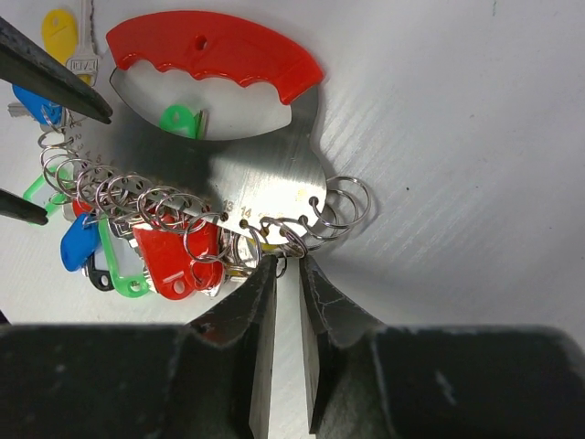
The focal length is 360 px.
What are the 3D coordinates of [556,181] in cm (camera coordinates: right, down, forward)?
(8.6, -1.3, 11.5)

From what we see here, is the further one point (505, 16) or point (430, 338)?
point (505, 16)

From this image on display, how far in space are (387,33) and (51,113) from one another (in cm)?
17.8

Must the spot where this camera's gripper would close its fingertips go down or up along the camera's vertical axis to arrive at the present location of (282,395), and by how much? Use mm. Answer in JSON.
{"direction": "down", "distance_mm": 64}

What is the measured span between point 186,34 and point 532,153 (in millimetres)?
147

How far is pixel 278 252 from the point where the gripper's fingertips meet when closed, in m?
0.005

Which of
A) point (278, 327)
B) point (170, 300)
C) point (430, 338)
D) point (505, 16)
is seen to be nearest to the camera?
point (430, 338)

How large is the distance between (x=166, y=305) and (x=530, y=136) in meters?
0.176

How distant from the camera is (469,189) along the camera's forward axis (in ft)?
0.412

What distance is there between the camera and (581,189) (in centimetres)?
11.3

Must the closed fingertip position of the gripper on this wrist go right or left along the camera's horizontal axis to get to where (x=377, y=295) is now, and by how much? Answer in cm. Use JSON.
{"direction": "right", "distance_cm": 3.6}

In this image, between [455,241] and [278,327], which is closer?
[455,241]

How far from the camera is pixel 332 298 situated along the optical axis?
3.78 inches

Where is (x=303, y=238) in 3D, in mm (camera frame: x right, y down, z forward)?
(4, 7, 145)

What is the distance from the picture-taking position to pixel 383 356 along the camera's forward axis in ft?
0.115

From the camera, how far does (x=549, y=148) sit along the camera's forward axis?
115 millimetres

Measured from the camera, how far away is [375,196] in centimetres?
13.9

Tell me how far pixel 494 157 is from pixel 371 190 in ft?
0.143

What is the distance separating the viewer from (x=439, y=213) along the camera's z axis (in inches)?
5.12

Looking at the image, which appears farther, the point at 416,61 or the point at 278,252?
the point at 278,252

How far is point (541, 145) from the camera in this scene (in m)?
0.116

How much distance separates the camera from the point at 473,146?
124 mm

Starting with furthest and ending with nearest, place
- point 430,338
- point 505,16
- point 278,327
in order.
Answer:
point 278,327
point 505,16
point 430,338

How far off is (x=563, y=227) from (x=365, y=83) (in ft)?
0.277

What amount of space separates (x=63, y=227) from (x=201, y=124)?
0.389ft

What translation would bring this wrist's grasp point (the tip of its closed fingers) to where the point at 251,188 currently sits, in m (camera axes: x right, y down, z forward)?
(-0.015, -0.030, 0.000)

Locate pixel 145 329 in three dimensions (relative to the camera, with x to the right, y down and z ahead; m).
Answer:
(-0.014, 0.011, 0.034)
